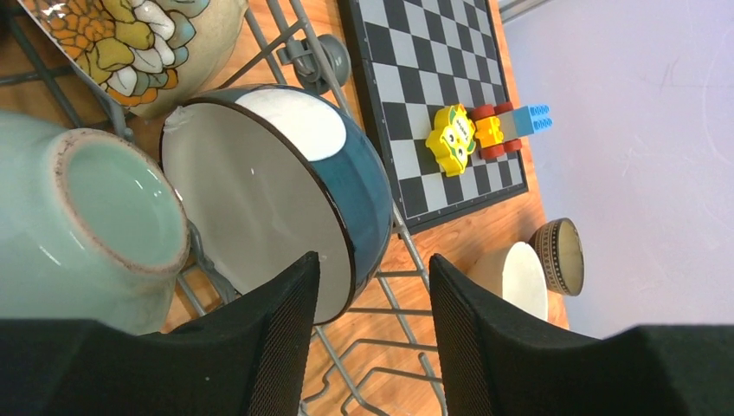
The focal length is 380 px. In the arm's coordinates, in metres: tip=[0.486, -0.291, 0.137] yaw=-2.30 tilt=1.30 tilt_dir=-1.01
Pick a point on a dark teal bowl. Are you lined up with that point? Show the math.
Dark teal bowl: pixel (367, 186)
Going straight down, the gripper lands at: (370, 258)
Error right in the picture ≈ -0.010 m
Error up in the picture ≈ 0.026 m
Picture right, in the arm's axes = (cos(yaw), sin(yaw)) = (cos(-2.30), sin(-2.30)) = (-0.666, -0.746)
Picture up, in the arm's axes = (-sin(yaw), cos(yaw)) = (0.746, -0.666)
Move = error right × picture right + error up × picture up = -0.010 × (-0.666, -0.746) + 0.026 × (0.746, -0.666) = (0.026, -0.010) m
Target = tip + move = (0.486, -0.291) + (0.026, -0.010) = (0.512, -0.301) m
Length of the move = √(0.026² + (-0.010)²) = 0.028 m
Lined up (within 0.02 m)? 0.028 ≥ 0.02, so no
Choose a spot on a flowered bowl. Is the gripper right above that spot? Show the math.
Flowered bowl: pixel (147, 42)
Going straight down, the gripper lands at: (370, 258)
Error right in the picture ≈ -0.087 m
Error up in the picture ≈ 0.067 m
Picture right, in the arm's axes = (cos(yaw), sin(yaw)) = (cos(-2.30), sin(-2.30)) = (-0.666, -0.746)
Picture up, in the arm's axes = (-sin(yaw), cos(yaw)) = (0.746, -0.666)
Move = error right × picture right + error up × picture up = -0.087 × (-0.666, -0.746) + 0.067 × (0.746, -0.666) = (0.108, 0.020) m
Target = tip + move = (0.486, -0.291) + (0.108, 0.020) = (0.594, -0.271) m
Length of the move = √(0.108² + 0.020²) = 0.110 m
Lined up (within 0.02 m)? 0.110 ≥ 0.02, so no
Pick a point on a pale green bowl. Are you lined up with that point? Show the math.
Pale green bowl: pixel (95, 216)
Going straight down, the gripper lands at: (370, 258)
Error right in the picture ≈ -0.089 m
Error up in the picture ≈ 0.002 m
Picture right, in the arm's axes = (cos(yaw), sin(yaw)) = (cos(-2.30), sin(-2.30)) = (-0.666, -0.746)
Picture up, in the arm's axes = (-sin(yaw), cos(yaw)) = (0.746, -0.666)
Move = error right × picture right + error up × picture up = -0.089 × (-0.666, -0.746) + 0.002 × (0.746, -0.666) = (0.061, 0.065) m
Target = tip + move = (0.486, -0.291) + (0.061, 0.065) = (0.547, -0.226) m
Length of the move = √(0.061² + 0.065²) = 0.089 m
Lined up (within 0.02 m)? 0.089 ≥ 0.02, so no
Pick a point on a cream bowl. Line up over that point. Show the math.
Cream bowl: pixel (518, 282)
Going straight down, the gripper lands at: (370, 258)
Error right in the picture ≈ 0.323 m
Error up in the picture ≈ 0.029 m (measured in the arm's xy plane; from this camera angle, the point appears below the landing spot)
Picture right, in the arm's axes = (cos(yaw), sin(yaw)) = (cos(-2.30), sin(-2.30)) = (-0.666, -0.746)
Picture up, in the arm's axes = (-sin(yaw), cos(yaw)) = (0.746, -0.666)
Move = error right × picture right + error up × picture up = 0.323 × (-0.666, -0.746) + 0.029 × (0.746, -0.666) = (-0.193, -0.260) m
Target = tip + move = (0.486, -0.291) + (-0.193, -0.260) = (0.293, -0.551) m
Length of the move = √((-0.193)² + (-0.260)²) = 0.324 m
Lined up already (within 0.02 m)? 0.324 ≥ 0.02, so no
